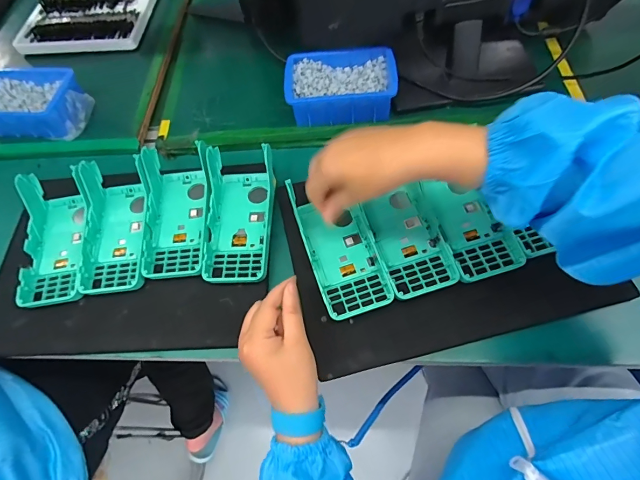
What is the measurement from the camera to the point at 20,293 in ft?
1.458

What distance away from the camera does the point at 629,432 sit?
25.3 centimetres

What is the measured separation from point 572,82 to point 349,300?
0.436 meters

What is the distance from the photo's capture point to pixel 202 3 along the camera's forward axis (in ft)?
2.257

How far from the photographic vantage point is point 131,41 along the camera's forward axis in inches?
25.71

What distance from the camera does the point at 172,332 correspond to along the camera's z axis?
0.419m

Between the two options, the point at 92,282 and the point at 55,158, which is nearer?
the point at 92,282

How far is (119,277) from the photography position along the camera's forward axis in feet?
1.500

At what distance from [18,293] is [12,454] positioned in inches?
7.56

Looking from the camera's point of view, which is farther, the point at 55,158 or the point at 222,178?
the point at 55,158

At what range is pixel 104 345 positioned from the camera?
427mm

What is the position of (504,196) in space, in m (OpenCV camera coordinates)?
(0.148, -0.035, 0.300)

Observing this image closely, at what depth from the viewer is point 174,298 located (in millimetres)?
434

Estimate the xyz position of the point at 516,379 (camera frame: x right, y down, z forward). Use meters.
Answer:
(0.268, 0.190, 0.509)

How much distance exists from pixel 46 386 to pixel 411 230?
0.549 m

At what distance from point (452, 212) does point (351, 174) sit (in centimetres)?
16.1

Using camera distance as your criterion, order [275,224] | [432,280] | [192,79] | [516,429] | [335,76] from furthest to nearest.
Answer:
[192,79] → [335,76] → [275,224] → [432,280] → [516,429]

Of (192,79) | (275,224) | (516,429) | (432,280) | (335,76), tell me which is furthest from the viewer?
(192,79)

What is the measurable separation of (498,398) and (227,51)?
26.88 inches

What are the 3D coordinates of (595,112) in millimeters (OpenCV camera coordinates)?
(184, -85, 249)

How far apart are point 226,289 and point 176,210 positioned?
13.6 centimetres

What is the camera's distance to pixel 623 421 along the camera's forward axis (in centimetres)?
26.2

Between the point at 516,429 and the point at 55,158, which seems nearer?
the point at 516,429
